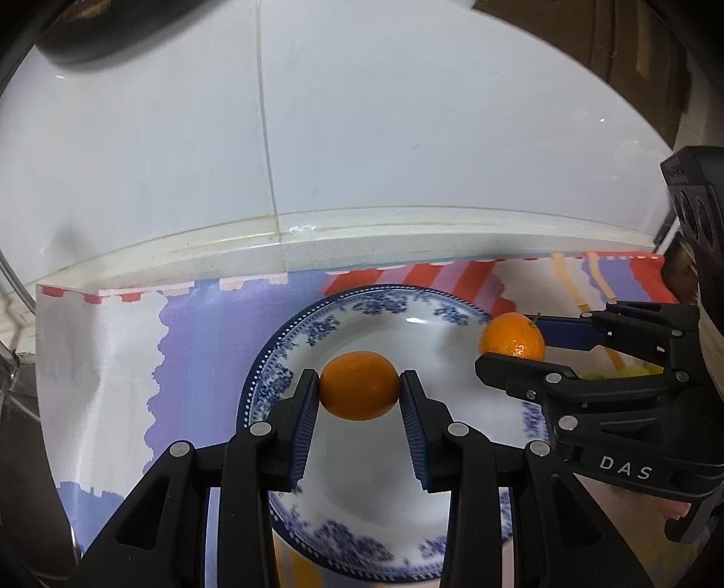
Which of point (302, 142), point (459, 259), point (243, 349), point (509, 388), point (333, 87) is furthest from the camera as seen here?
point (459, 259)

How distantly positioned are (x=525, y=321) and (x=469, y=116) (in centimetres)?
15.9

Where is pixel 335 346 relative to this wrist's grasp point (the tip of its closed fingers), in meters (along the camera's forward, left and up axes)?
(0.073, 0.018, 0.005)

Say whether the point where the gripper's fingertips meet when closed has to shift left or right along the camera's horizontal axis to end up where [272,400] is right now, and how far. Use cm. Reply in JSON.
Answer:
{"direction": "left", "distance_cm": 5.7}

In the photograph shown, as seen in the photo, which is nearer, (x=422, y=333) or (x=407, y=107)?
(x=407, y=107)

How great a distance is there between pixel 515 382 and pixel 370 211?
0.18 metres

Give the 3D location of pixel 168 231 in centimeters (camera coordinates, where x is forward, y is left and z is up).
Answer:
(19.6, 16.9, 6.6)

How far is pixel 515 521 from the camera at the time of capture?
53mm

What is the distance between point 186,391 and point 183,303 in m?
0.08

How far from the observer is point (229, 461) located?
61 millimetres

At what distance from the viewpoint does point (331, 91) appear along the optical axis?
5.62 inches

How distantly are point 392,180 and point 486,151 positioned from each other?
8.9 cm

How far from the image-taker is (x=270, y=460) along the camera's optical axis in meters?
0.07

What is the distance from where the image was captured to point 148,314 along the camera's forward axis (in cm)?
20.1

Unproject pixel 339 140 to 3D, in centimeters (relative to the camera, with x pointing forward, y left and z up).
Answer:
(17.4, 1.4, 12.0)

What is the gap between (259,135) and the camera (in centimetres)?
15.8

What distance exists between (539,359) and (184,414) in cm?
23.4

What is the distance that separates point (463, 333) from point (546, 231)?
0.597 ft

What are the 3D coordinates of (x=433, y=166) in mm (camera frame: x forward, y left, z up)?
(202, -61, 116)

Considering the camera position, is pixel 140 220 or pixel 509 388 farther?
pixel 140 220

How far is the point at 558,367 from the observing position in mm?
97

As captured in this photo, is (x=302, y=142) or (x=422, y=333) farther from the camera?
(x=422, y=333)

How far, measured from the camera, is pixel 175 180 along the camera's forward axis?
16.4 cm

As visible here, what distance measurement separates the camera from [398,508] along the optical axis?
136mm

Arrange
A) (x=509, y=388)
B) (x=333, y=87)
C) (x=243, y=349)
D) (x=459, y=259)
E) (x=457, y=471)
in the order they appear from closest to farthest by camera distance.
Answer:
(x=457, y=471) < (x=509, y=388) < (x=333, y=87) < (x=243, y=349) < (x=459, y=259)

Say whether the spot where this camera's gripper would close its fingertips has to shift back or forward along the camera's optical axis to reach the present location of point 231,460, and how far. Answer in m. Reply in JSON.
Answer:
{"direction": "back", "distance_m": 0.069}

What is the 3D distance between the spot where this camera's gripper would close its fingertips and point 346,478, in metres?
0.07
